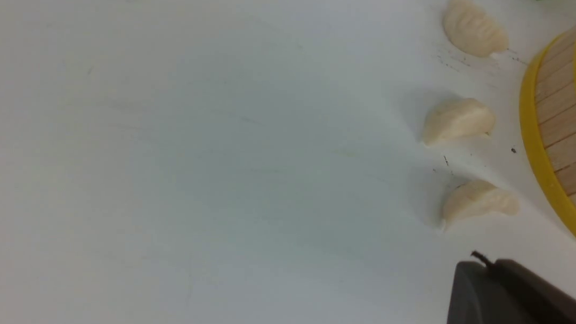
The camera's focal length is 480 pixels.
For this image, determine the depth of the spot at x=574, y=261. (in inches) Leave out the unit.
13.1

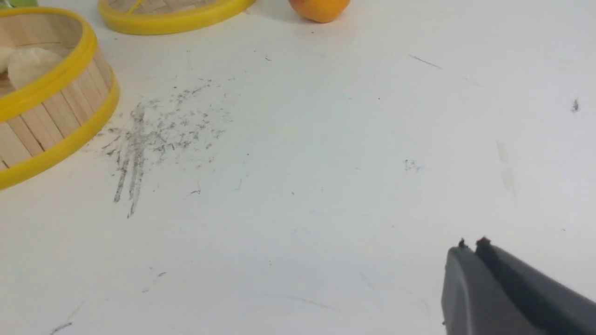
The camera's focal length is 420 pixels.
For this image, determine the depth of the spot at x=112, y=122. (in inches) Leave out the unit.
15.9

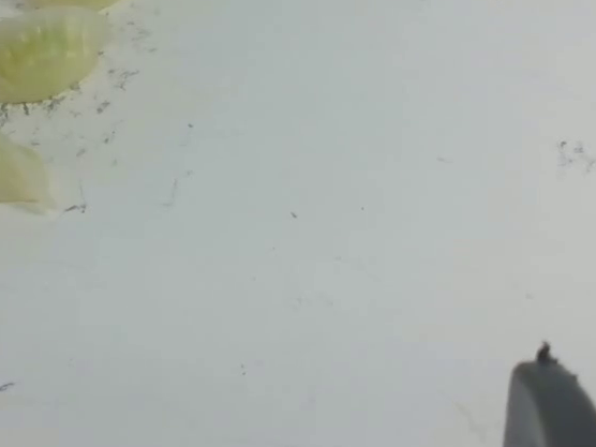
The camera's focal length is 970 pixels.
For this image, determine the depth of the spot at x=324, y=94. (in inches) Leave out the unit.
14.0

